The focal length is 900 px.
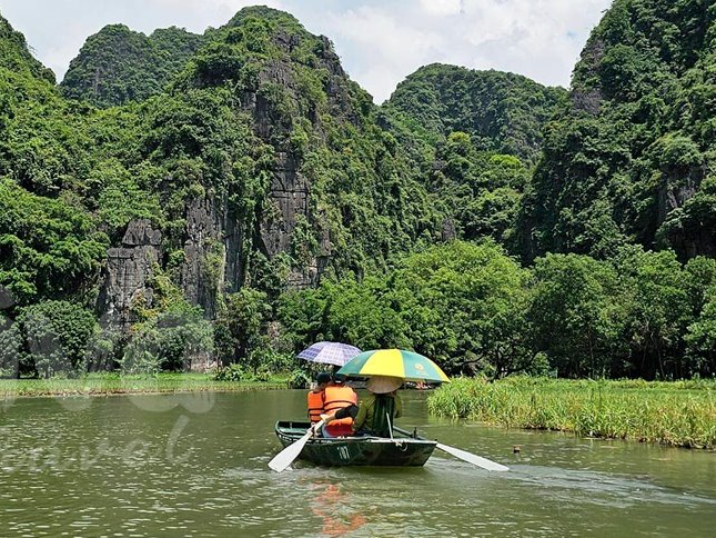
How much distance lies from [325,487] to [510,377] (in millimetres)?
39615

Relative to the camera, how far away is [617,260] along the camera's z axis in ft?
244

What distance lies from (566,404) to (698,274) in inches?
1295

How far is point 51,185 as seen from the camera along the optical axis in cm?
6812

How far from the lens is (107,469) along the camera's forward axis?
1692 centimetres

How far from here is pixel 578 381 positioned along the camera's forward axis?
155 ft

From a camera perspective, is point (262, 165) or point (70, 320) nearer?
point (70, 320)

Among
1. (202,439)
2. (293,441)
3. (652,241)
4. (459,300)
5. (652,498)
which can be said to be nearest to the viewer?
(652,498)

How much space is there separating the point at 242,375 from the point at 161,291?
1059 centimetres

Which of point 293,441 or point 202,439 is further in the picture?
point 202,439

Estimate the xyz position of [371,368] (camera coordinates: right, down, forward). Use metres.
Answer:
(0.23, 1.79, 16.34)

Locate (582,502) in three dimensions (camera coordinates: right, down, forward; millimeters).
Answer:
(3312, 3470, 13696)

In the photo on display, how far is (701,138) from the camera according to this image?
73.6m

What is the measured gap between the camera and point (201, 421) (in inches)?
1135

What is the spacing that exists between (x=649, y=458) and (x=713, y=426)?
1.97 meters

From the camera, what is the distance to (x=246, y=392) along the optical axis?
2021 inches

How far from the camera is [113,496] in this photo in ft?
45.3

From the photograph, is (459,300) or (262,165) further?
(262,165)

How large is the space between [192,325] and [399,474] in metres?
47.3

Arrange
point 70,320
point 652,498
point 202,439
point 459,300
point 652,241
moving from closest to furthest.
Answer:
point 652,498
point 202,439
point 70,320
point 459,300
point 652,241

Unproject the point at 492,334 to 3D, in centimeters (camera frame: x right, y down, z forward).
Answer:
(923, 449, 6330)

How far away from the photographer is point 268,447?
68.4ft

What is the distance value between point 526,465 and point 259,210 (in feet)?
204
